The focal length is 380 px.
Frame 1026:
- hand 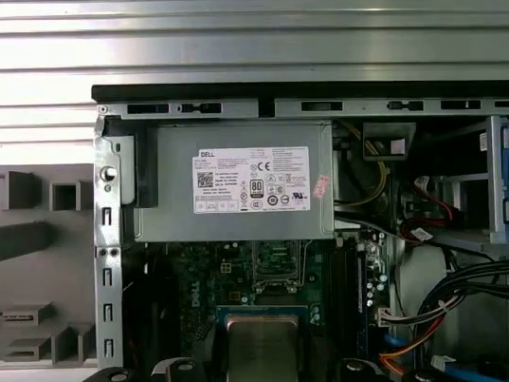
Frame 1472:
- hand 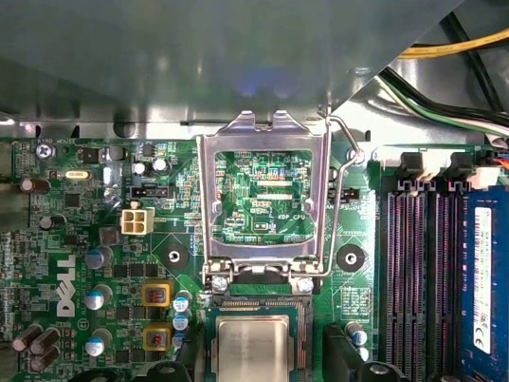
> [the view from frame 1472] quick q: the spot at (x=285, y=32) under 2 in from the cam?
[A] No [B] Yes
[A] No
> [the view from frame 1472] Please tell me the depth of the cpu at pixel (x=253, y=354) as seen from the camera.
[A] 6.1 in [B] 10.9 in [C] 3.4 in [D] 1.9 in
[A] 6.1 in
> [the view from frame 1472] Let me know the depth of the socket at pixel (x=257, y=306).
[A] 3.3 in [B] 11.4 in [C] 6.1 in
[C] 6.1 in
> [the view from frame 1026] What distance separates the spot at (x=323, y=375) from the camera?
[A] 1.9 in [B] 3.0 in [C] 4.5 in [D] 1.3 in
[C] 4.5 in
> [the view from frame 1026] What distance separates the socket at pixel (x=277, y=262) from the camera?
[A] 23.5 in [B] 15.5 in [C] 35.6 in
[B] 15.5 in
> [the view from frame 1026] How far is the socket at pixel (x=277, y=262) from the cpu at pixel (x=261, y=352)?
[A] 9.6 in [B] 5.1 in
[A] 9.6 in
